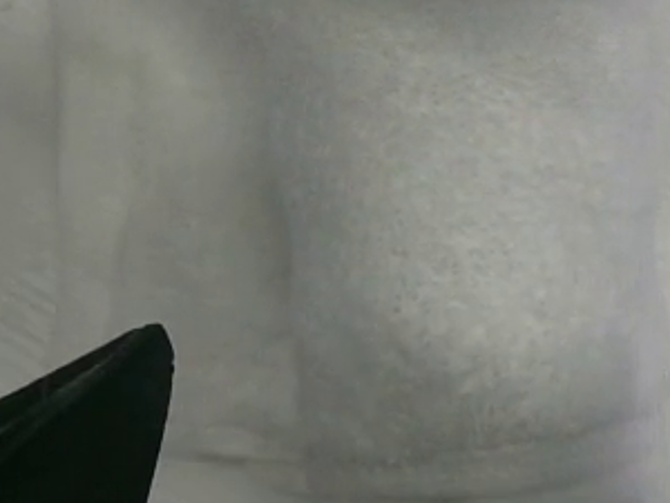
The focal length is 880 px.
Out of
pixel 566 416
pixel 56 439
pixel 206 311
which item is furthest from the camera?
pixel 206 311

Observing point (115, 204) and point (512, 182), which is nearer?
point (512, 182)

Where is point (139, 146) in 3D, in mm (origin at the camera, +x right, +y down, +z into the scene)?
(-53, -29, 249)

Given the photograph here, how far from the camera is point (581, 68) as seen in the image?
163mm

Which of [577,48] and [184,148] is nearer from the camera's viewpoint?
[577,48]

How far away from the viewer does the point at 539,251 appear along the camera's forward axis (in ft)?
0.528

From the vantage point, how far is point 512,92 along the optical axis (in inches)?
6.40

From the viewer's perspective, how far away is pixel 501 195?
0.161m

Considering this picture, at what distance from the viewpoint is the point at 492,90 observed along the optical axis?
0.163 m

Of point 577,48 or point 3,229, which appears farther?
point 3,229

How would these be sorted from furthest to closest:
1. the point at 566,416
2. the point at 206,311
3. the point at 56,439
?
the point at 206,311 → the point at 566,416 → the point at 56,439

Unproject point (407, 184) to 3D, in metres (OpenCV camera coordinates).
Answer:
(0.014, -0.013, 0.164)

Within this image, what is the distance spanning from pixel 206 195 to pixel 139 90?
0.035 metres

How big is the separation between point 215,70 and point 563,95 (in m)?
0.116

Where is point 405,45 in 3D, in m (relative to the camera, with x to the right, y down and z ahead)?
(0.013, -0.039, 0.165)

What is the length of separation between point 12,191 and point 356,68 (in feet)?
0.407

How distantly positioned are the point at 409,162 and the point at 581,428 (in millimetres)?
59

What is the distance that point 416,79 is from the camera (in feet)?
0.540

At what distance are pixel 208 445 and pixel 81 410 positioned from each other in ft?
0.439

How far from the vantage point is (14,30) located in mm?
251

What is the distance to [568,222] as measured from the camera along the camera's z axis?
0.532 feet

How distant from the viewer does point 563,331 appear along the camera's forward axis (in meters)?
0.160

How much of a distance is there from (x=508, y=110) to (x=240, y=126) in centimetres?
10.3
